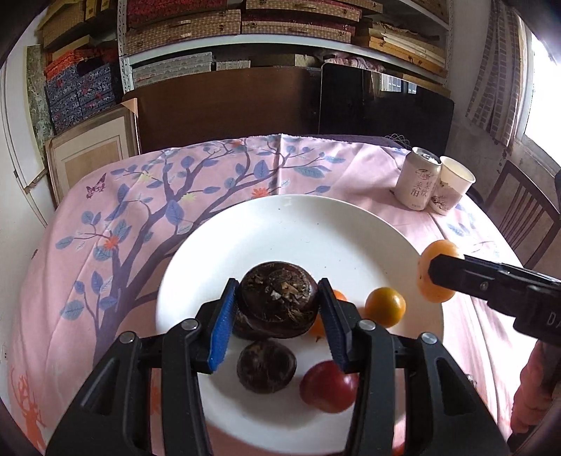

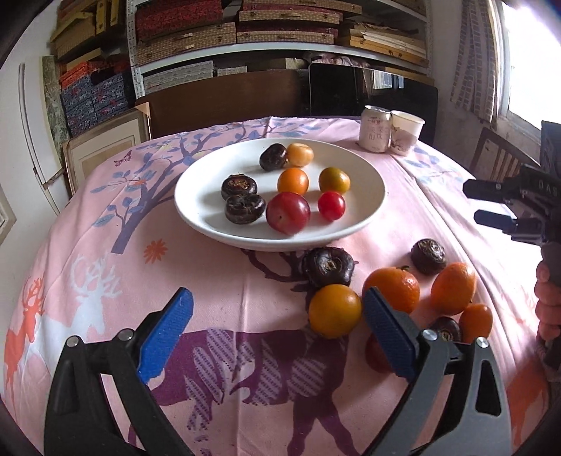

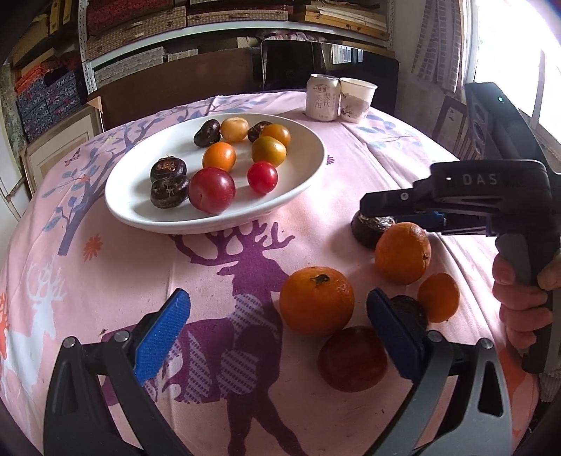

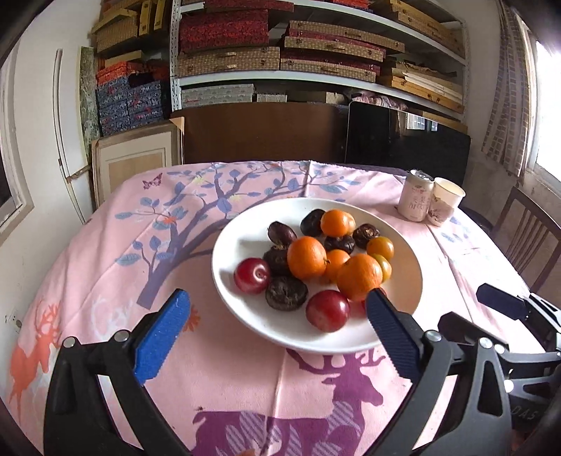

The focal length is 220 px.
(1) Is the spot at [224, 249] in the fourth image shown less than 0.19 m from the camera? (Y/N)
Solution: N
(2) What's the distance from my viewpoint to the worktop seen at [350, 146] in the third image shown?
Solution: Looks like 0.29 m.
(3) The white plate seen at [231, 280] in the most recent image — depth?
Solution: About 0.22 m from the camera.
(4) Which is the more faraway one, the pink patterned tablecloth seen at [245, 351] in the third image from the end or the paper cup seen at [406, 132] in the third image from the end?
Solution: I think the paper cup.
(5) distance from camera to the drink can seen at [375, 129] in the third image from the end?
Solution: Its depth is about 0.35 m.
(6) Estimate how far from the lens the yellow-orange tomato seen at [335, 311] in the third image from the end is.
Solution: That's 0.13 m.
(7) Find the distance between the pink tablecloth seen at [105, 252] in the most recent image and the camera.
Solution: Roughly 0.26 m.
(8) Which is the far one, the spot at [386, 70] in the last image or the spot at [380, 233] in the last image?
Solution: It's the spot at [386, 70] in the last image.
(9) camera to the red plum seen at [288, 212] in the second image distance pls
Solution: Roughly 0.19 m.
